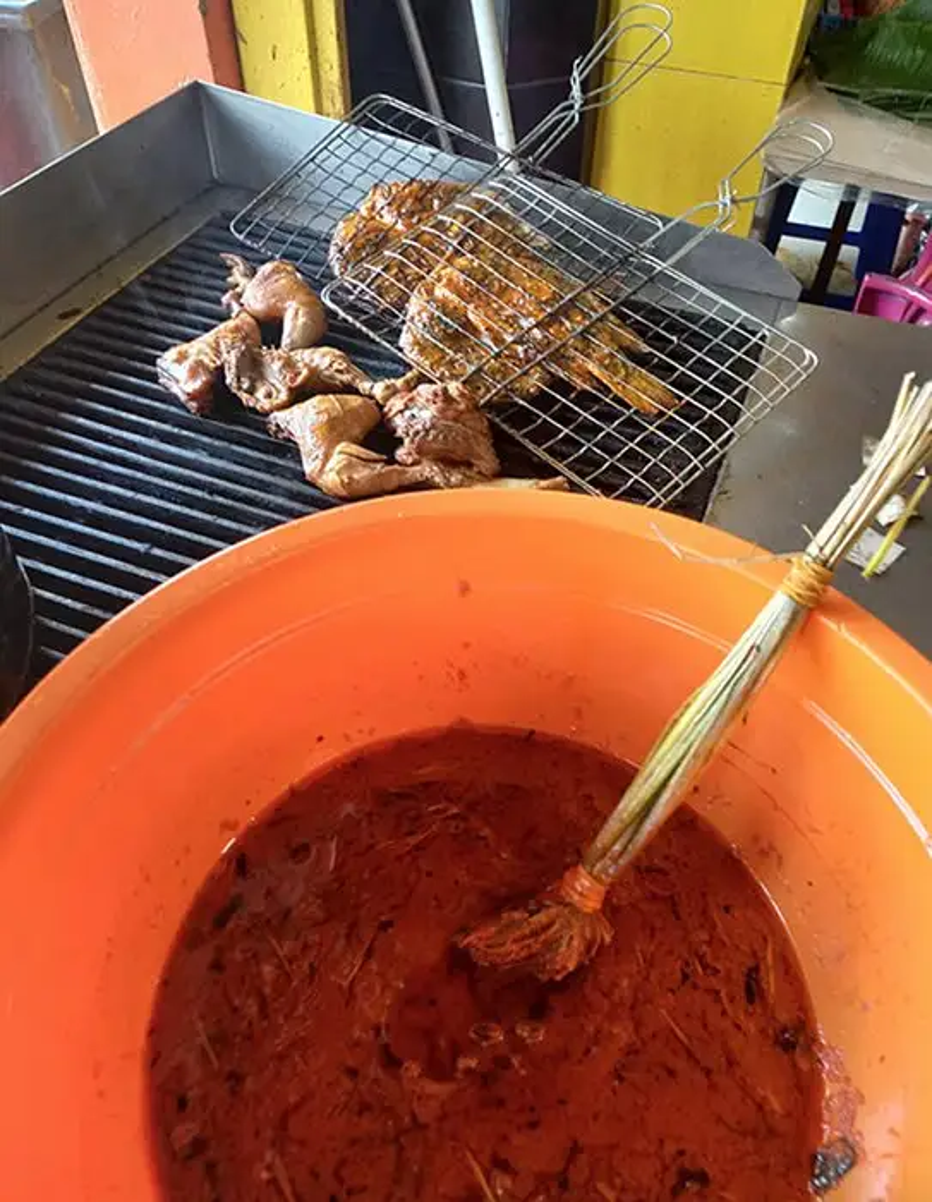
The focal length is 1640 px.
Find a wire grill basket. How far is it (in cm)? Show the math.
Location: (541, 289)
Edges: (304, 160), (762, 412)
Size in the image = √((762 − 304)² + (412 − 160)²) = 523 px
Actual size ≈ 38.0 cm
Distance from the camera = focal length × actual size ÷ size in the image = 1640 × 38.0 ÷ 523 = 119.2 cm
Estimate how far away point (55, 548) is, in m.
1.064
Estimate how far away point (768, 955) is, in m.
0.893
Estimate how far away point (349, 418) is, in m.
1.108
